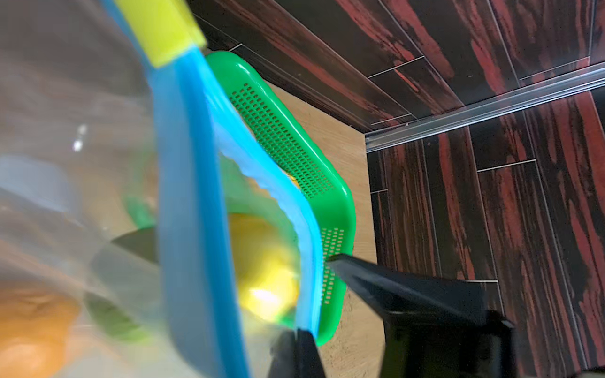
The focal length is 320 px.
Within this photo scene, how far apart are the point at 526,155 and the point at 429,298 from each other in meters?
0.67

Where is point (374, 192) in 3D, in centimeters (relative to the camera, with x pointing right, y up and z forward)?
(20.3, -0.8, 90.3)

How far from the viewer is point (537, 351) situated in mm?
647

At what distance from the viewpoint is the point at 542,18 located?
48.0cm

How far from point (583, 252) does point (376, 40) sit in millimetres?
538

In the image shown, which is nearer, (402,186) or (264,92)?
(264,92)

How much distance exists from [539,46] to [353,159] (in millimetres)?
429

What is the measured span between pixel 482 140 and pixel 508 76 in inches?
5.99

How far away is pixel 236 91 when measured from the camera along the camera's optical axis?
433mm

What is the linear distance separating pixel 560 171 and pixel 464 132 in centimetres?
19.7

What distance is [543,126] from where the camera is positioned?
2.238 ft

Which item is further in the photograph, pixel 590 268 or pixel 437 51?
pixel 590 268

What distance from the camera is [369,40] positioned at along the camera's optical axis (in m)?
0.51

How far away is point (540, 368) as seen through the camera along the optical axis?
2.106ft

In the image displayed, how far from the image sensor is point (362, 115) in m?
0.79

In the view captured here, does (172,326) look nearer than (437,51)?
Yes

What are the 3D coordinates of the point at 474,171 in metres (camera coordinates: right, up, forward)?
(0.399, 0.040, 0.752)

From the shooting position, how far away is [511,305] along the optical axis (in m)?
0.68

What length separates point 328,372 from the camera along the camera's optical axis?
2.048ft

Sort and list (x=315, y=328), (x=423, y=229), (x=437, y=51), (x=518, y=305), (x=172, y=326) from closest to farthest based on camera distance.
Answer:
(x=172, y=326) → (x=315, y=328) → (x=437, y=51) → (x=518, y=305) → (x=423, y=229)

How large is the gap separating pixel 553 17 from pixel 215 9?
504mm

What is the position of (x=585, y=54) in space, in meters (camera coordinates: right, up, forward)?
(0.510, 0.230, 0.578)

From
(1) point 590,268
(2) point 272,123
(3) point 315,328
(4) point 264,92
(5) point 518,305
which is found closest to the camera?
(3) point 315,328
